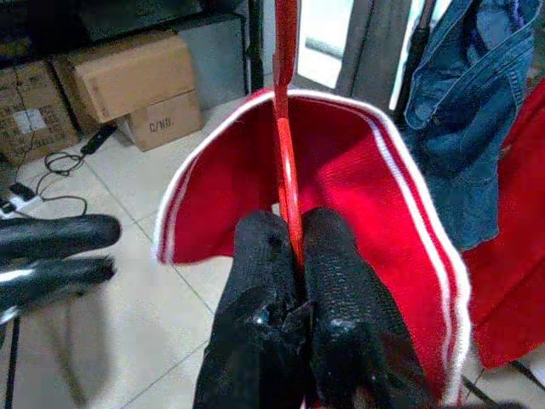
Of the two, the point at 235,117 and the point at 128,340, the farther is the point at 128,340.
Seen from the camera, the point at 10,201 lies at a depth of one hundred thirty-six centimetres.
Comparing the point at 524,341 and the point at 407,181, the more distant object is the point at 524,341.
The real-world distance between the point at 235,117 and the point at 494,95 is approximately fifty-one centimetres.
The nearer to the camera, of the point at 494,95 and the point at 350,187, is the point at 350,187.
